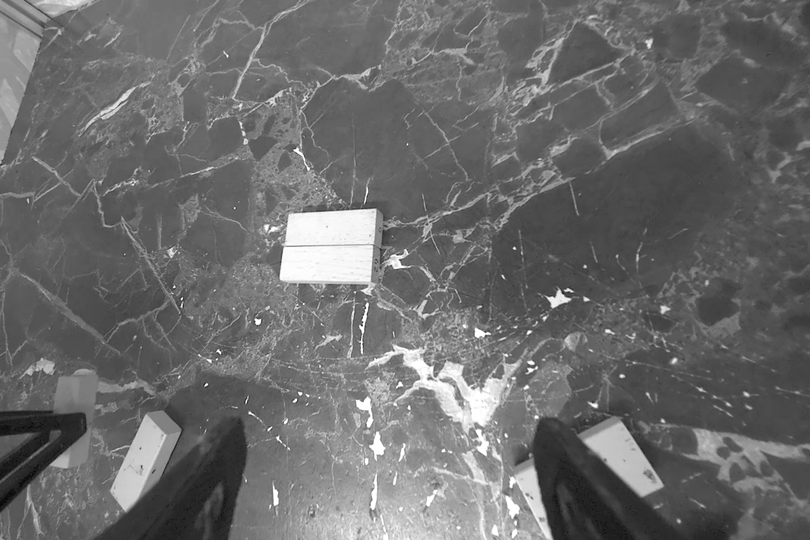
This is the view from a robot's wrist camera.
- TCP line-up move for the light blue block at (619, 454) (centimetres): right by 11.6, then down by 7.7
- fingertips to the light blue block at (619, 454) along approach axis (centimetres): 4.3
